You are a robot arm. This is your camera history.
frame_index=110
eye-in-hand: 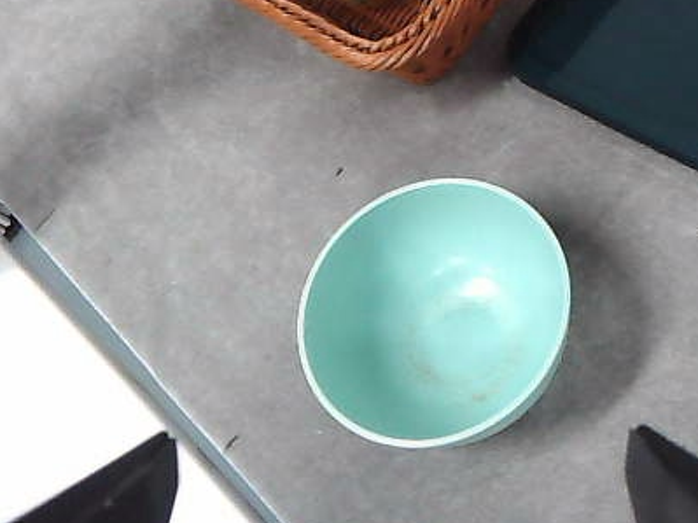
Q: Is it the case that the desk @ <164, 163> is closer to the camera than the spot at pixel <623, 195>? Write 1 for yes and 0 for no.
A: 0
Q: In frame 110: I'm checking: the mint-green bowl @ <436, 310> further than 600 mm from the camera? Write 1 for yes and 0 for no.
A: 0
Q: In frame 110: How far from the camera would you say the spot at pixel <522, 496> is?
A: 332 mm
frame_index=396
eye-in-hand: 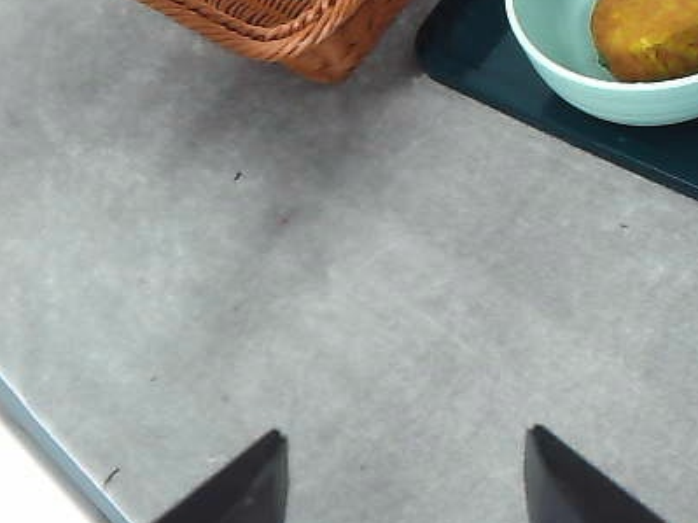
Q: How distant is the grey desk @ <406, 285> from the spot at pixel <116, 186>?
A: 186 mm
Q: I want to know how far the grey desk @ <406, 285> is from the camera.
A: 347 mm
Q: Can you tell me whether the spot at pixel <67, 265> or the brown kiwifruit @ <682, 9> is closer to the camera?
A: the brown kiwifruit @ <682, 9>
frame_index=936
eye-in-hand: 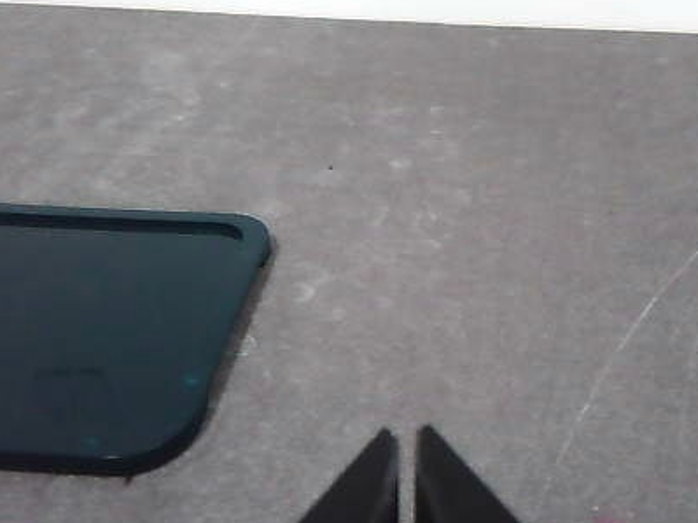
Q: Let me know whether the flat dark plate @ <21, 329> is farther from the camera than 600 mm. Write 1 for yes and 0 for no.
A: 0
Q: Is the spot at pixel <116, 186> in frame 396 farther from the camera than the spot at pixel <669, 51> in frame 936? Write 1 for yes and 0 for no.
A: 0
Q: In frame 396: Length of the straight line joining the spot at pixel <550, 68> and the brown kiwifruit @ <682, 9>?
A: 59 mm
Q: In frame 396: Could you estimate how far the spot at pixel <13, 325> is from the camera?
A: 420 mm
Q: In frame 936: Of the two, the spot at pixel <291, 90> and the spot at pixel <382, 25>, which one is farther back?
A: the spot at pixel <382, 25>
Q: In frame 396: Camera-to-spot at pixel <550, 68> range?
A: 305 mm
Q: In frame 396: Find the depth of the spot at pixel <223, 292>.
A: 382 mm
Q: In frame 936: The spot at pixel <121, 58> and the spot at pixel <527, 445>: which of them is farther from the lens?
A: the spot at pixel <121, 58>
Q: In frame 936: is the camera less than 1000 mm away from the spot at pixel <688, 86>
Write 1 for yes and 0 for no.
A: 1
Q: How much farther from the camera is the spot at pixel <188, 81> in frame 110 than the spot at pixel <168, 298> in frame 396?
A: 137 mm
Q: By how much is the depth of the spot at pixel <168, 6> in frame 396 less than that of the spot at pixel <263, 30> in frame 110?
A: 123 mm
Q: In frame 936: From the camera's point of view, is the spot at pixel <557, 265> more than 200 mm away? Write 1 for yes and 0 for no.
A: 1
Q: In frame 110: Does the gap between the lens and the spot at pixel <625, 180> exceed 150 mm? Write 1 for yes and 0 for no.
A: 1
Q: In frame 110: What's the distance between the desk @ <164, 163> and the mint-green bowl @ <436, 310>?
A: 220 mm
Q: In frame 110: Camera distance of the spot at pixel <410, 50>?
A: 382 mm
